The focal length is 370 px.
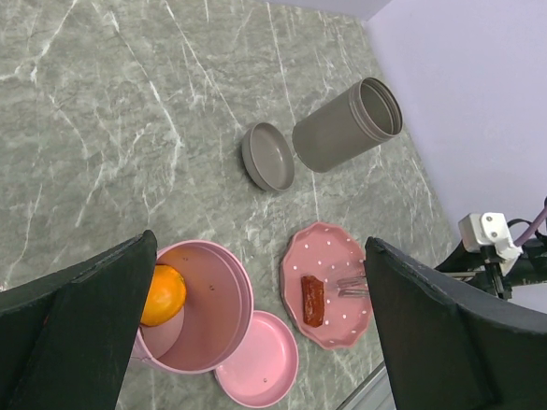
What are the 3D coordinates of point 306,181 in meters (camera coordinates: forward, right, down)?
(0.638, 0.057, -0.041)

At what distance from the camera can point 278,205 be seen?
58.4 centimetres

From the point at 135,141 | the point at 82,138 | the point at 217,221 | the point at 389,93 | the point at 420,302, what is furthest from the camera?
the point at 389,93

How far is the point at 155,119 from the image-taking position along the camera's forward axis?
0.49 meters

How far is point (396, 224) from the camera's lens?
76.6 centimetres

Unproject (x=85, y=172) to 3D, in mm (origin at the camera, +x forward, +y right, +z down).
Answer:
(421, -218, -38)

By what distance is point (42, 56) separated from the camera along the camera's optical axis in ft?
1.40

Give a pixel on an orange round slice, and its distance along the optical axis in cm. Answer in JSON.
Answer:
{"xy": [163, 293], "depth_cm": 37.1}

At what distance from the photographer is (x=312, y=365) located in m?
0.54

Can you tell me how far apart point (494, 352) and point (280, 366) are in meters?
0.46

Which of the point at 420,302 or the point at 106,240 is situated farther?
the point at 106,240

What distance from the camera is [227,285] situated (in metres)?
0.35

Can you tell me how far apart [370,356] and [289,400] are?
0.18 m

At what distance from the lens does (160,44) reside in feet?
1.75

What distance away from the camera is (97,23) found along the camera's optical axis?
48.4cm

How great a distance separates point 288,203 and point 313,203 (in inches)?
2.25

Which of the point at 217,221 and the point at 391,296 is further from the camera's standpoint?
the point at 217,221

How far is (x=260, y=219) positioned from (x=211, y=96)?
20.4 centimetres
